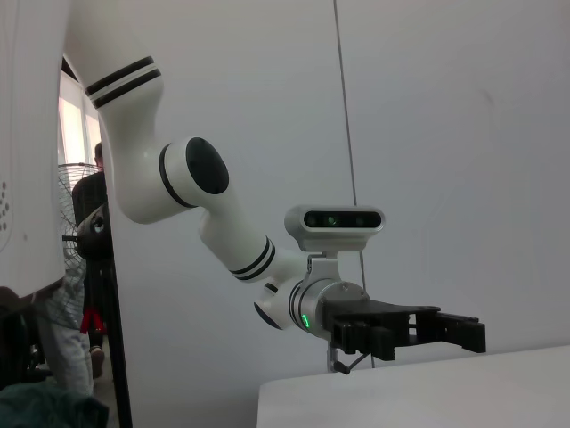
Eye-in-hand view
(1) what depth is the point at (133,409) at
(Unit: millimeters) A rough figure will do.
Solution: 946
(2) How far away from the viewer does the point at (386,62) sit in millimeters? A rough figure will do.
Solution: 899
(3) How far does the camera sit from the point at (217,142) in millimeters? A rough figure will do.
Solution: 923
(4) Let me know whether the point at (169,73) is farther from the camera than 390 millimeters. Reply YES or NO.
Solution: YES
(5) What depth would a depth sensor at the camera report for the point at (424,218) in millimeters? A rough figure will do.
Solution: 913
